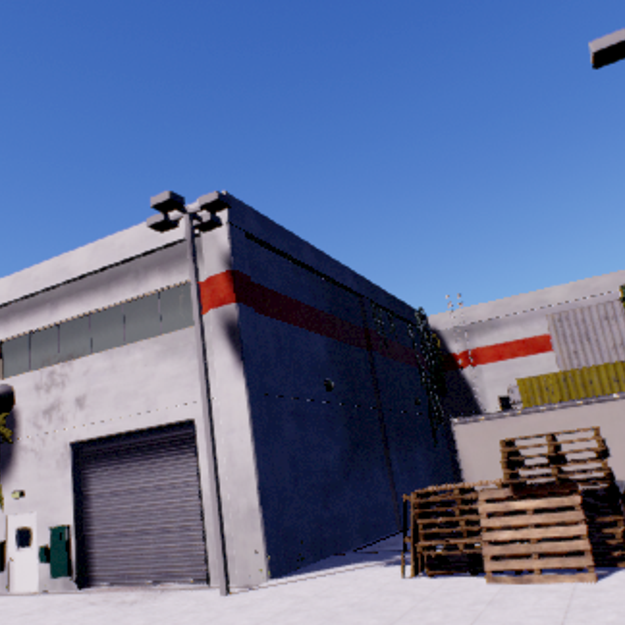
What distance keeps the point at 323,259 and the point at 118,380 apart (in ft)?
30.7

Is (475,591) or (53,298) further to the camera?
(53,298)

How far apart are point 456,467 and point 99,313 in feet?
76.9

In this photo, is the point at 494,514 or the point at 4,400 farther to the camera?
the point at 4,400

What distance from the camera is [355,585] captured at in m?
13.6

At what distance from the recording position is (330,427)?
21.8 m

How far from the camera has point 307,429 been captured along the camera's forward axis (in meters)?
20.1

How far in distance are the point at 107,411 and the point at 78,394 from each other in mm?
1457

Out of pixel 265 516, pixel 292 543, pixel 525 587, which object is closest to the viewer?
pixel 525 587

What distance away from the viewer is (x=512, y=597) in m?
10.9

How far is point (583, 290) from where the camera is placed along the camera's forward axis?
3450 cm

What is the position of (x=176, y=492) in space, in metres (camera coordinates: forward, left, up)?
(17.80, 4.08, -5.36)

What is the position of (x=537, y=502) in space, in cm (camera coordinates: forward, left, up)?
(1274, -443, -384)

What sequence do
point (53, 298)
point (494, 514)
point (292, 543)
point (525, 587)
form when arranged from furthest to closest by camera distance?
point (53, 298), point (292, 543), point (494, 514), point (525, 587)

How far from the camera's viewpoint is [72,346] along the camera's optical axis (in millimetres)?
20449

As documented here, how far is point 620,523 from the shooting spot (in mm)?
12400

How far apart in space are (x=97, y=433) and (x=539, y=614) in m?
14.1

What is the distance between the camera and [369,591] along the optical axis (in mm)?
12812

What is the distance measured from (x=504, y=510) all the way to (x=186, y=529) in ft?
29.8

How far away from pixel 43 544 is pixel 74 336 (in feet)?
22.6

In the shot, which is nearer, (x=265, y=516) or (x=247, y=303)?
(x=265, y=516)

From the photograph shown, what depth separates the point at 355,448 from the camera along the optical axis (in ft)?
76.9

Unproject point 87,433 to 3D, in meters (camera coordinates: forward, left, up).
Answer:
(19.30, 7.33, -3.94)
